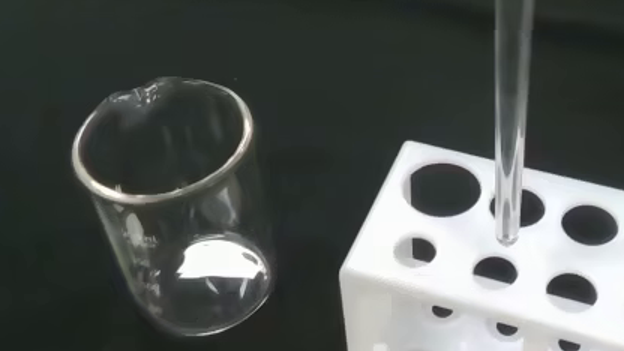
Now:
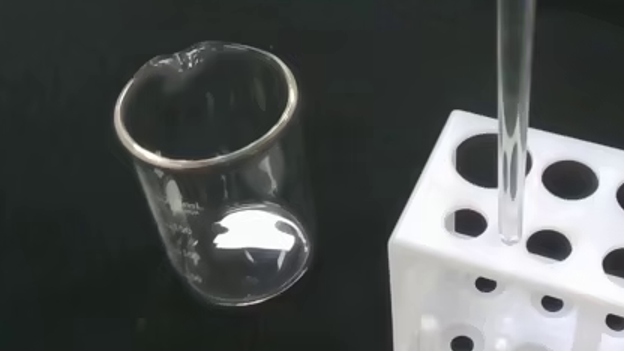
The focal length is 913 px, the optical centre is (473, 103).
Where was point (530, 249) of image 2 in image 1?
[476, 276]
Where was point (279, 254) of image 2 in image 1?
[242, 282]
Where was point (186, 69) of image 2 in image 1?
[144, 105]
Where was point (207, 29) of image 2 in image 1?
[179, 64]
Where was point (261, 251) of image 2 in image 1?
[225, 279]
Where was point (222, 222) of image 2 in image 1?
[185, 253]
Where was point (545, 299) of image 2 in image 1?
[499, 325]
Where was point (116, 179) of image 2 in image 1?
[79, 211]
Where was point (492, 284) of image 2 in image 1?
[447, 310]
